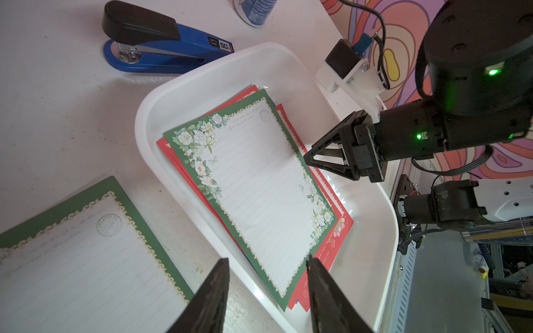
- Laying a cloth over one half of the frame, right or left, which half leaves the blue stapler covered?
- left
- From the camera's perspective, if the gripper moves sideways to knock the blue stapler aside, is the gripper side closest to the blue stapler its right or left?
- left
